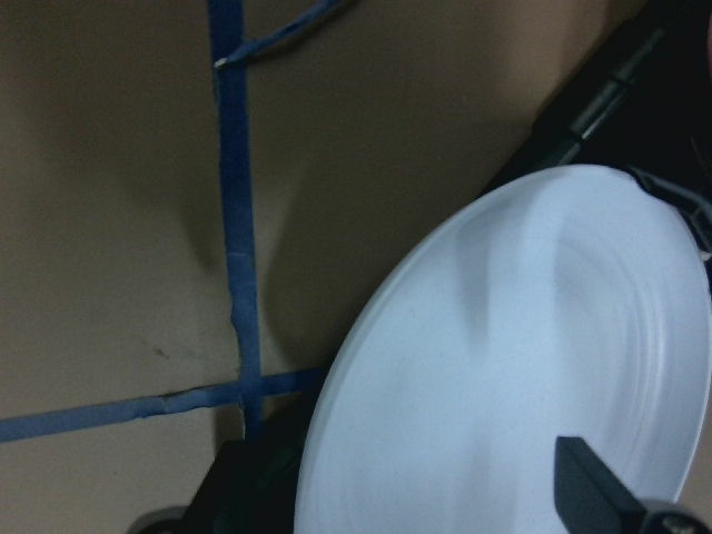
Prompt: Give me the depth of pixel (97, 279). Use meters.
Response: The camera is 0.170 m from pixel (97, 279).

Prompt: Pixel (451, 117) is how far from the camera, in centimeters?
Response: The camera is 18.6 cm from pixel (451, 117).

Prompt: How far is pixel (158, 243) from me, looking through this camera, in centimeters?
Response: Around 17.2 cm.

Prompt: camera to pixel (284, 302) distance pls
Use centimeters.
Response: It's about 19.5 cm away.

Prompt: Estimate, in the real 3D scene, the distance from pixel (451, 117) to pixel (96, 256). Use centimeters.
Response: Roughly 13.0 cm in a straight line.

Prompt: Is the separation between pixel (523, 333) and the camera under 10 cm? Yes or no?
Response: No.

